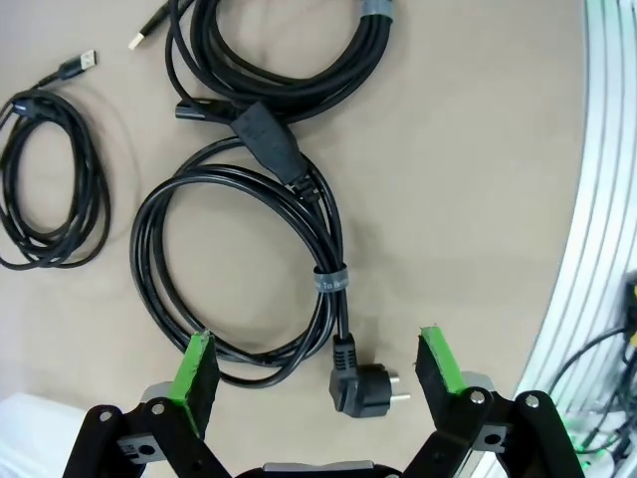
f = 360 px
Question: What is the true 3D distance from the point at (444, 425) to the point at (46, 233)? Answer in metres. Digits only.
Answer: 0.313

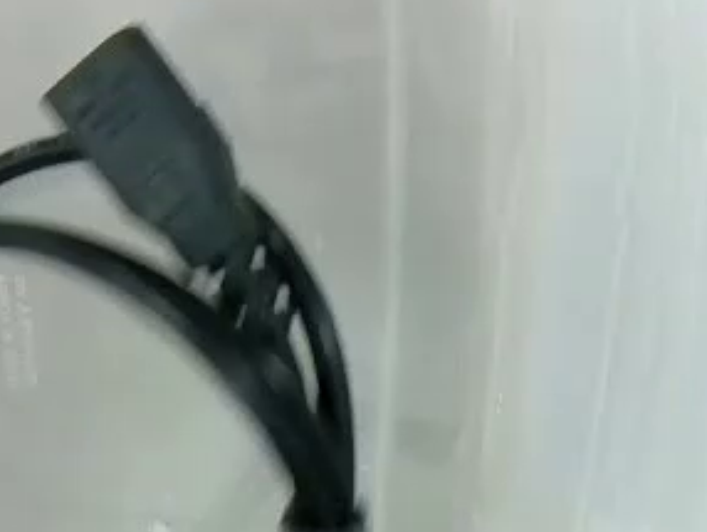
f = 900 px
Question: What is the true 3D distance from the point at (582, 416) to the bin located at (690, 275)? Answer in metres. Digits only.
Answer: 0.050

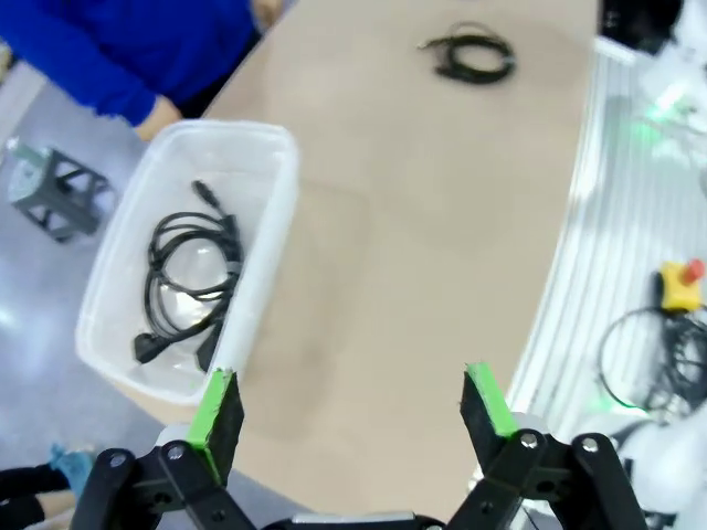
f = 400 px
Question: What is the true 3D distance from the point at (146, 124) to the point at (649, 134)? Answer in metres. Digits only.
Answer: 1.057

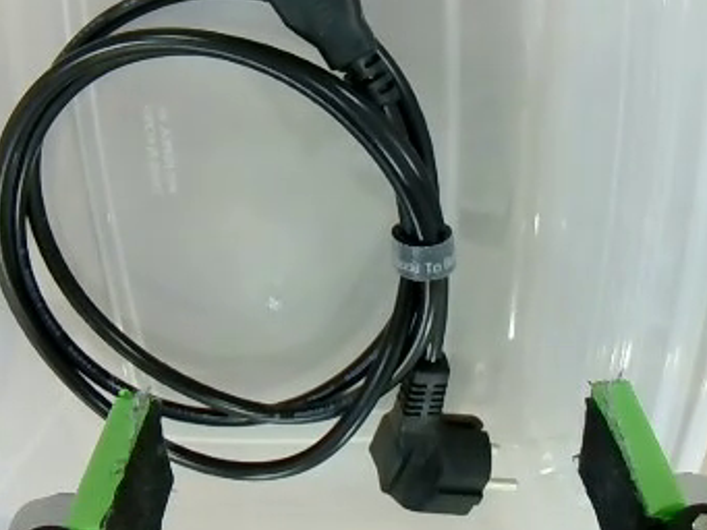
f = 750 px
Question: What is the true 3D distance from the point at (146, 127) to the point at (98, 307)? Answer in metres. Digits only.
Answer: 0.069

